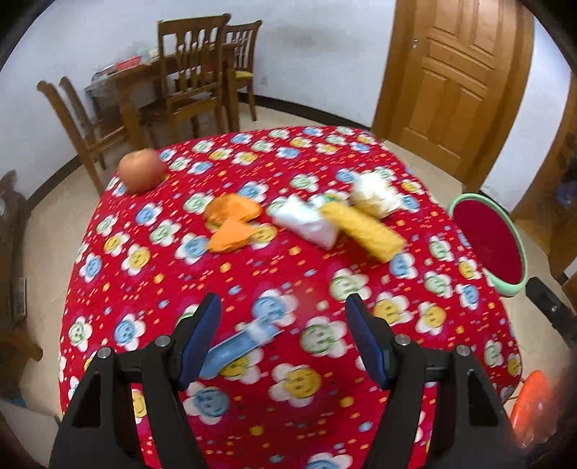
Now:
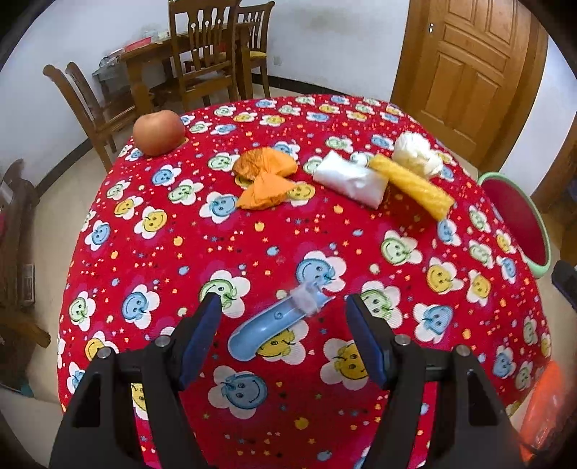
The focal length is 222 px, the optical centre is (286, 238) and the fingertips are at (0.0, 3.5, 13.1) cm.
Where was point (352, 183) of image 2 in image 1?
[307, 227]
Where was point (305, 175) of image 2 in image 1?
[269, 218]
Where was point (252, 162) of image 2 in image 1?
[220, 209]
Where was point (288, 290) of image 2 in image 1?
[246, 324]
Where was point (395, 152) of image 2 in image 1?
[352, 193]
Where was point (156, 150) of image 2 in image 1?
[139, 188]
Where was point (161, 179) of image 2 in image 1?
[144, 218]
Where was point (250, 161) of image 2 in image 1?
[218, 208]
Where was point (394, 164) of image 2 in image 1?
[344, 210]
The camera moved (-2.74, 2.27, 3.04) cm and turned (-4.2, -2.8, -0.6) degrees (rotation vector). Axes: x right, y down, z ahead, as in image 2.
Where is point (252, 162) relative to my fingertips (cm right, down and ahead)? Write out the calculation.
In image 1: (220, 209)
Lens distortion: too large to triangulate
Depth ≈ 20.4 cm
Right of the camera ≈ -3.2 cm
Down from the camera ≈ -7.3 cm
From the fingertips = (right, down, depth) − fingertips = (-3.2, -7.3, 20.4) − (0.0, 3.5, 13.1) = (-3.2, -10.8, 7.3) cm
Is that point where the fingertips would close? no
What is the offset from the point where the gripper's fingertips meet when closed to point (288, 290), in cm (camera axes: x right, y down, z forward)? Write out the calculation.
In image 1: (246, 324)
Lens distortion: too large to triangulate
Depth ≈ 15.5 cm
Right of the camera = (x − centre x) × depth ÷ focal length = (288 − 286) × 15.5 ÷ 222 = 0.1 cm
Down from the camera = (y − centre y) × depth ÷ focal length = (290 − 238) × 15.5 ÷ 222 = 3.6 cm
From the fingertips = (right, down, depth) − fingertips = (0.1, 3.6, 15.5) − (0.0, 3.5, 13.1) = (0.1, 0.1, 2.4) cm
Is that point where the fingertips would close? no
